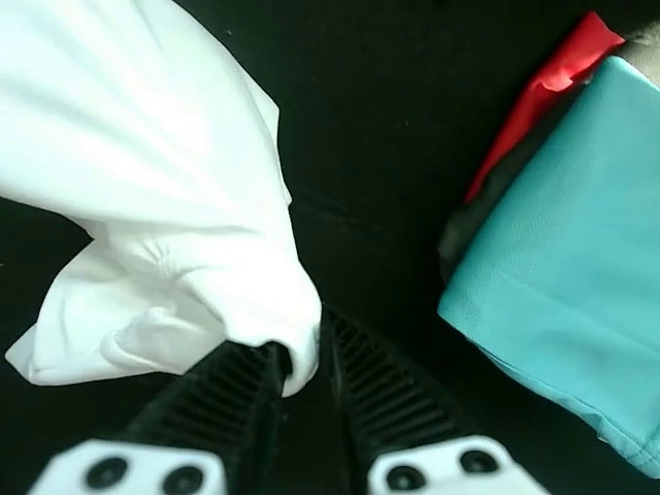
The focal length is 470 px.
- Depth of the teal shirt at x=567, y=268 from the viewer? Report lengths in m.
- 0.211 m
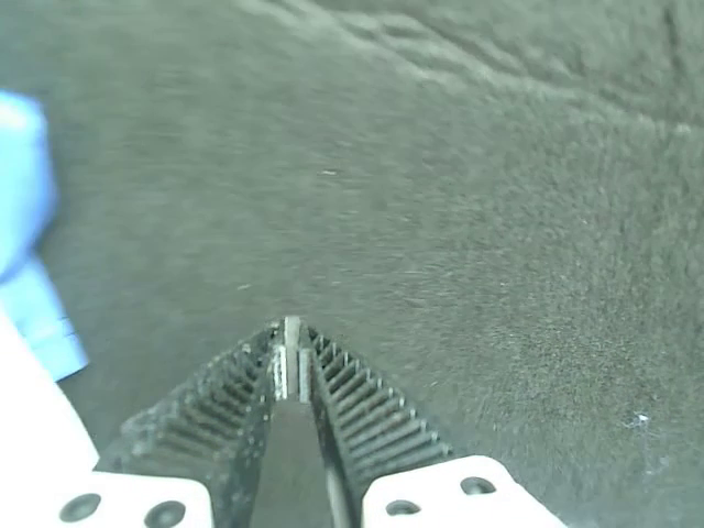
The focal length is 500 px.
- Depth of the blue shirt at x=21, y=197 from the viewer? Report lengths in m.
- 0.164 m
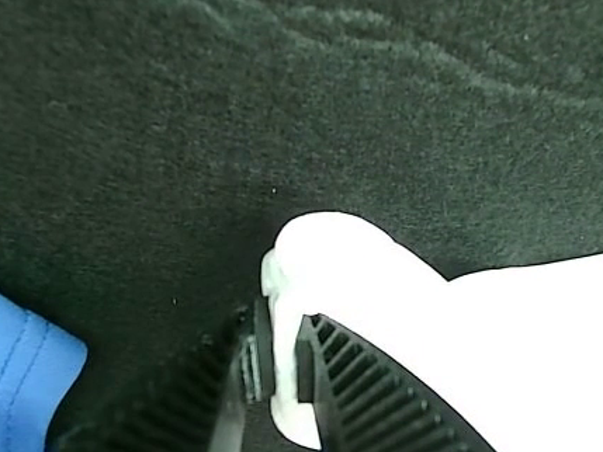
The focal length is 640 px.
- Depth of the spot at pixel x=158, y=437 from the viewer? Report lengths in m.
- 0.094 m
